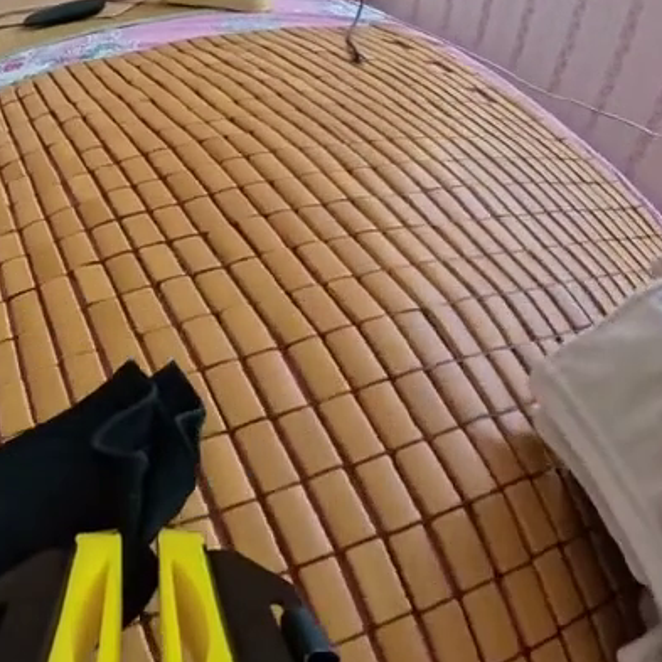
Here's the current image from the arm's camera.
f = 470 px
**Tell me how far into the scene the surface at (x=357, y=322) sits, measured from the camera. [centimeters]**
Depth: 31.5cm.

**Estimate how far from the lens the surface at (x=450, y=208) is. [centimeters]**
Around 43.4cm.

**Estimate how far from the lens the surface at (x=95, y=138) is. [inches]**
It's about 17.2in away.

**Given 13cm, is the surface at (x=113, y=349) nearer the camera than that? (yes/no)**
no

